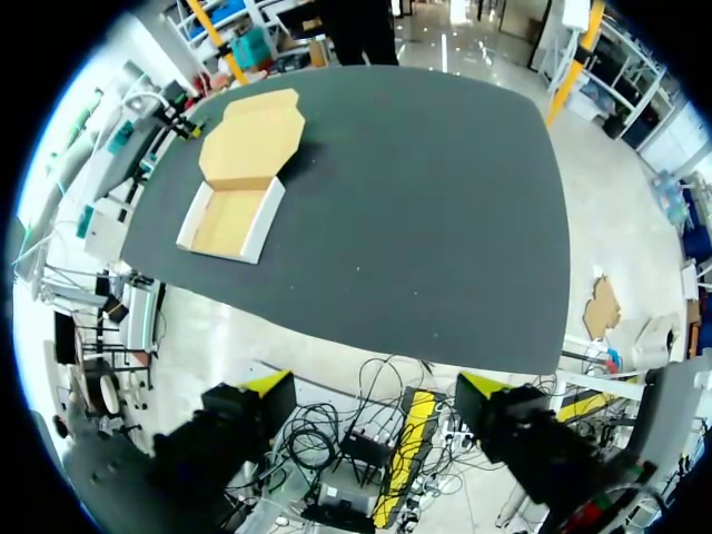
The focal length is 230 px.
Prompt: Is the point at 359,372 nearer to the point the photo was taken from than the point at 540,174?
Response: no

